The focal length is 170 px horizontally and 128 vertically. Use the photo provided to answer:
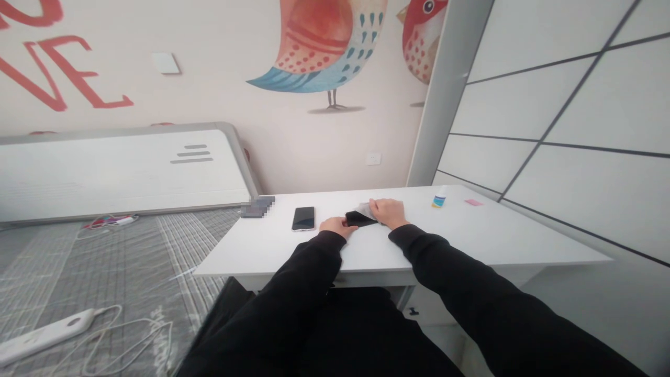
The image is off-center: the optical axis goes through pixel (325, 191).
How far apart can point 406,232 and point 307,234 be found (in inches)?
10.26

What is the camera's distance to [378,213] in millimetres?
465

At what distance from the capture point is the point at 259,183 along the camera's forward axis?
1.041 meters

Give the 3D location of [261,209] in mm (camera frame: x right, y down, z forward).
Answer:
(-244, 94, 638)

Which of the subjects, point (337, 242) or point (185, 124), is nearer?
point (337, 242)

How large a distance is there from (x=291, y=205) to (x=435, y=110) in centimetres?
91.2

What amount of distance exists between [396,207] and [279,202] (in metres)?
0.443

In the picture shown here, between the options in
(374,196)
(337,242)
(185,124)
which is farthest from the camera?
(185,124)

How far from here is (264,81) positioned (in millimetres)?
760

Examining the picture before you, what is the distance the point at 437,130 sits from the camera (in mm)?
834

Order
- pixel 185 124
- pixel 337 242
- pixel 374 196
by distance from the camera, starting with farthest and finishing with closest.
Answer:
pixel 185 124 → pixel 374 196 → pixel 337 242

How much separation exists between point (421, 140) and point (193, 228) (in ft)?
4.450

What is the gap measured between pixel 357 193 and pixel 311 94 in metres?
0.687

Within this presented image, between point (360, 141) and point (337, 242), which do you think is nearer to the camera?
point (337, 242)

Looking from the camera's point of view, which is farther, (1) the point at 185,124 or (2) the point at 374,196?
(1) the point at 185,124

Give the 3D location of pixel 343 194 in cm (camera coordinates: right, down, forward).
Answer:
(7.5, 2.0, 64.4)

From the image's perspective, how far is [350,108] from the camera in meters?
0.866

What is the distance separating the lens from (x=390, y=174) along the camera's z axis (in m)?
1.121

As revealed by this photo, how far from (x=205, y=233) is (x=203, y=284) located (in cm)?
33.8

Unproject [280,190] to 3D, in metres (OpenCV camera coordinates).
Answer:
(-0.291, -0.010, 1.103)

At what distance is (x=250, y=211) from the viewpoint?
63.7 cm

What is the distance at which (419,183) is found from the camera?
1059mm

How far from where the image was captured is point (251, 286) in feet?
1.402
